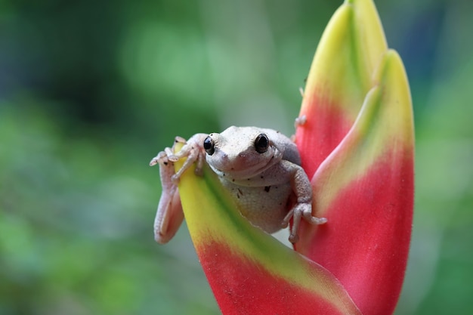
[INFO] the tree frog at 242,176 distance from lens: 19.1cm
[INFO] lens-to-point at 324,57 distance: 19.7cm
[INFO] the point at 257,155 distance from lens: 18.9cm
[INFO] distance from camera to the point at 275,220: 19.9cm
